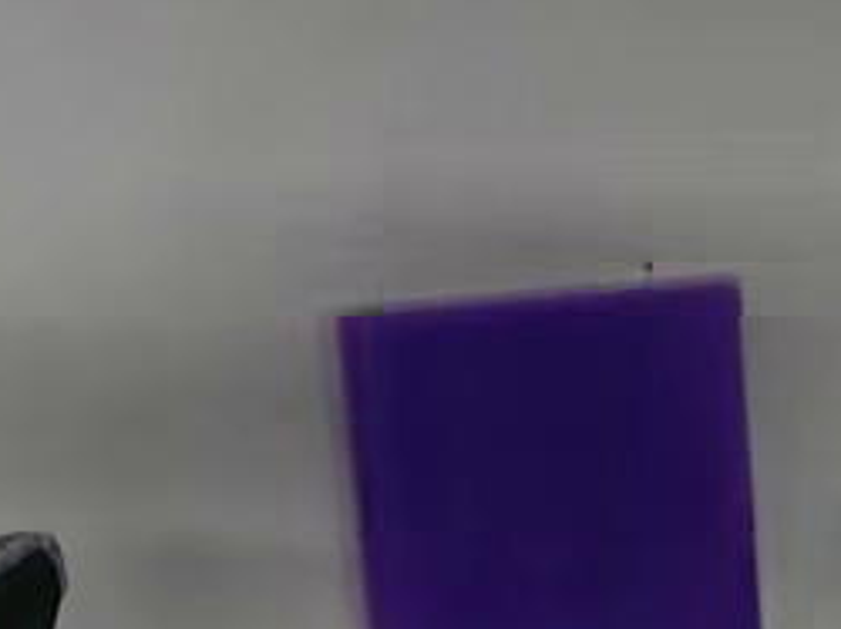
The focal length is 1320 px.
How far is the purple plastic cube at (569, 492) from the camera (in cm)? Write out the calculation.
Actual size: about 3.2 cm
Opposite edges: (358, 513), (750, 475)
Apparent size = sqrt((750 - 358)^2 + (513 - 475)^2) = 394 px
Distance from the camera = focal length * actual size / apparent size = 1320 * 3.2 / 394 = 10.7 cm
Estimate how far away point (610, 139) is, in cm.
11.5
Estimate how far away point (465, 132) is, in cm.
11.5
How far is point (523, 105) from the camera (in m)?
0.115
